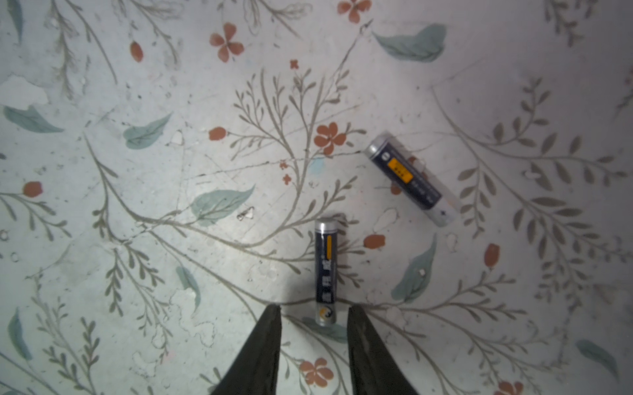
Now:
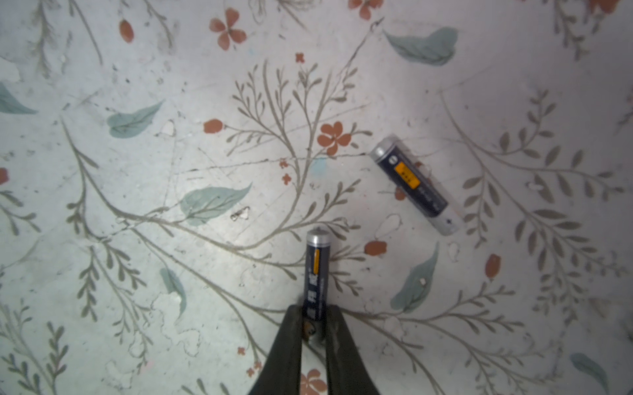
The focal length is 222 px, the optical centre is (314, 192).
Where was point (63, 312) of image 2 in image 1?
[93, 308]
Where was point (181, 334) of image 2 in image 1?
[197, 326]
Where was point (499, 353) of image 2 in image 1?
[502, 341]
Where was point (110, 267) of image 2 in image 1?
[132, 266]
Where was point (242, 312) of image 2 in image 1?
[251, 305]
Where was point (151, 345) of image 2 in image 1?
[171, 337]
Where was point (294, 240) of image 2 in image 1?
[297, 236]
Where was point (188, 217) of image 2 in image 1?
[199, 219]
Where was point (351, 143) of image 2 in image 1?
[346, 142]
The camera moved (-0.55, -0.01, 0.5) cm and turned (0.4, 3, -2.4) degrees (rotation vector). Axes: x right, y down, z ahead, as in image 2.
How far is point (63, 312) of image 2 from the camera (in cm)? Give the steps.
In image 1: (93, 308)
Lens distortion: small, but non-square pixels can throw off triangulation
Estimated depth ≈ 10.3 cm
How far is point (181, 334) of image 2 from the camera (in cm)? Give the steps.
In image 1: (197, 326)
Lens distortion: small, but non-square pixels can throw off triangulation
Estimated depth ≈ 10.1 cm
